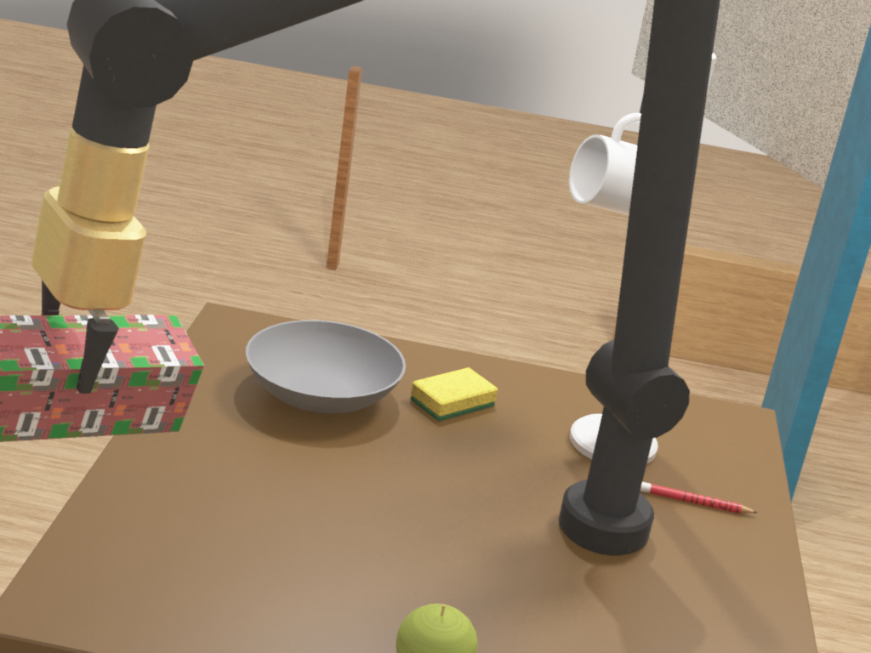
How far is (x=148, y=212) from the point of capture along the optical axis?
433.5 cm

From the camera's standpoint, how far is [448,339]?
3.833 meters

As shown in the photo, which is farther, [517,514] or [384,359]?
[384,359]

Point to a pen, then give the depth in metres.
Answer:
(695, 498), 1.471 metres

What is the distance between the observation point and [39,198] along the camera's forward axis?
431.0cm

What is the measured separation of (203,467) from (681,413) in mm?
489

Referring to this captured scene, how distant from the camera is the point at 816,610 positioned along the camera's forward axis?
293.1 cm

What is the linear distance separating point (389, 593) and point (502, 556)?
0.441 ft

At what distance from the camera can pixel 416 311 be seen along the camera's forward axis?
3.964m

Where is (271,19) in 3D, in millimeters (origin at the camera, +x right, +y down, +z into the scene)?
(-117, -219, 972)

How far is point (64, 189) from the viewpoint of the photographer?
0.987 metres

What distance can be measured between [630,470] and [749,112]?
4808 millimetres

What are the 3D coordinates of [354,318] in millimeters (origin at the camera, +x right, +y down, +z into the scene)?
(-230, -23, 3869)

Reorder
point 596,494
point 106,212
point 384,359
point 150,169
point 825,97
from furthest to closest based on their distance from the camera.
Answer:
point 825,97, point 150,169, point 384,359, point 596,494, point 106,212

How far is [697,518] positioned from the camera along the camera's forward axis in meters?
1.452

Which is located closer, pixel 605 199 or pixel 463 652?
pixel 463 652

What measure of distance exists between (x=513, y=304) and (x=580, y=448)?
2.576m

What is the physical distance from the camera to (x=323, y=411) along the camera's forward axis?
1500 mm
